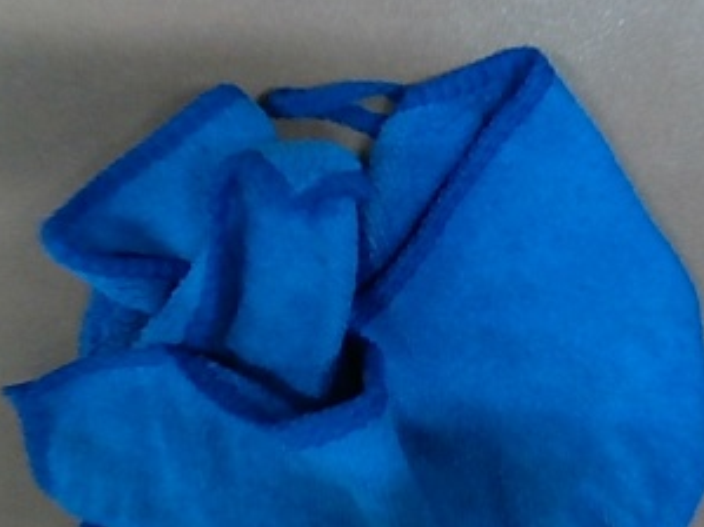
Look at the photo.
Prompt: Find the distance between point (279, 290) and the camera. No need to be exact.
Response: Approx. 19 cm.

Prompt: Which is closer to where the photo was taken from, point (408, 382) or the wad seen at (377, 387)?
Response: The wad seen at (377, 387).

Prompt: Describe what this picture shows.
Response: A crumpled blue cloth with darker blue edging and a small loop lies on a plain grayish-brown surface.

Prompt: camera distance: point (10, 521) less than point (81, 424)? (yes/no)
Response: No.

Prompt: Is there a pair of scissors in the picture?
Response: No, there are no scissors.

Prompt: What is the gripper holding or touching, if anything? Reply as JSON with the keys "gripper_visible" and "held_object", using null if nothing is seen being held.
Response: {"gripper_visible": false, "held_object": null}

